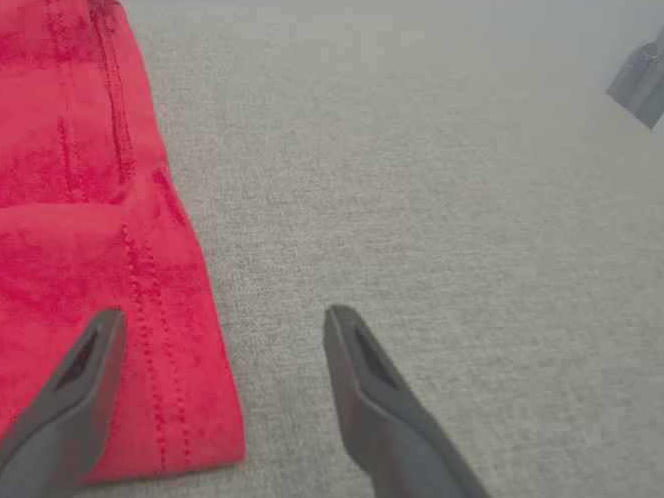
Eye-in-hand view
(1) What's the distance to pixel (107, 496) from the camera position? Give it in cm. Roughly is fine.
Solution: Around 9 centimetres.
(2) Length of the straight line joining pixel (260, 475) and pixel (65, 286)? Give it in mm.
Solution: It comes to 68 millimetres.
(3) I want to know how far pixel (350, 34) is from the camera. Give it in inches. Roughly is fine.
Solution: About 11 inches from the camera.
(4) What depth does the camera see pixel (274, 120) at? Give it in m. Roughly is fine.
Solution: Close to 0.20 metres.
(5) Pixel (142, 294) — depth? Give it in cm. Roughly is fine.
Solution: 12 centimetres or so.
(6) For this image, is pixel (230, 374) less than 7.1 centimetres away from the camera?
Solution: No
